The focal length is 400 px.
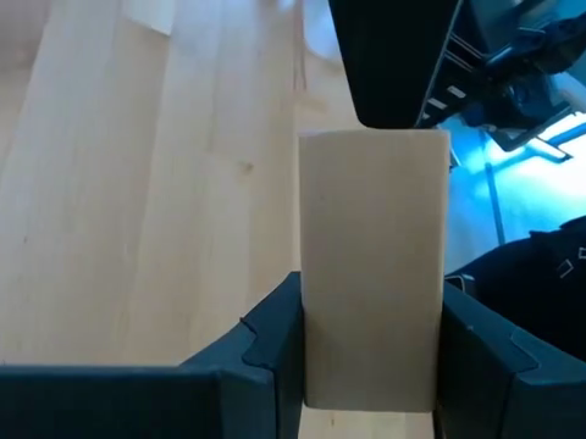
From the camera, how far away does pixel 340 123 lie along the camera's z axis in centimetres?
51.5

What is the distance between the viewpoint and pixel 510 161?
2.341 m

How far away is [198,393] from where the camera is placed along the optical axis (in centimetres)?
3.6

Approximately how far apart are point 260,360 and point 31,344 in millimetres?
273

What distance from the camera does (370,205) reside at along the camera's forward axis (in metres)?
0.084

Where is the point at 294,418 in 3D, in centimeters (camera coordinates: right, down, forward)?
(0.0, 4.0, 7.9)

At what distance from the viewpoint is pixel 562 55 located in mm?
630

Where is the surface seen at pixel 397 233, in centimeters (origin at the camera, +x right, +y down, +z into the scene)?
(2.3, 0.3, 8.5)

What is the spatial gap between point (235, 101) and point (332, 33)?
23.3 cm

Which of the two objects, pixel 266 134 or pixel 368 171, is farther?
pixel 266 134

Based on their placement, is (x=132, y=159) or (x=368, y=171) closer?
(x=368, y=171)

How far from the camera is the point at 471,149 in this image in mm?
2196

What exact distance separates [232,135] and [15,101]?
0.579 feet

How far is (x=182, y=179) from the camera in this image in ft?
1.208

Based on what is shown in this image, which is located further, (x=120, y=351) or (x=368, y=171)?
(x=120, y=351)

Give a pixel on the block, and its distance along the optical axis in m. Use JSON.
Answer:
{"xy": [372, 232], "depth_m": 0.085}

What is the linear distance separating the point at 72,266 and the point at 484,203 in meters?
2.162

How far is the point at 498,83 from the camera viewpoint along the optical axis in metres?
0.753
